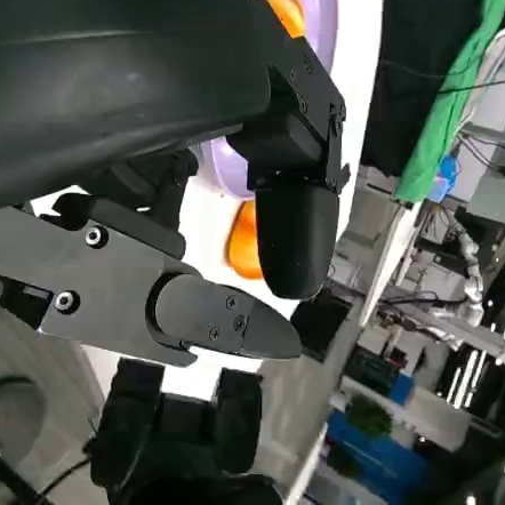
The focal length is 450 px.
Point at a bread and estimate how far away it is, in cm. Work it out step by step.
Pixel: (240, 243)
Opposite edges: (238, 211), (245, 277)
Size in the image = √((245 - 238)² + (277 - 211)²) = 66 px
True size ≈ 6.6 cm
Distance from the camera = focal length × true size / size in the image = 450 × 6.6 / 66 = 45.0 cm
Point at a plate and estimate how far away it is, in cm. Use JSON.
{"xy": [320, 3], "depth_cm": 38.9}
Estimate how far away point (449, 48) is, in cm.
84.5
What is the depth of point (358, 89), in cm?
64.0
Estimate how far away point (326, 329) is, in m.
2.65
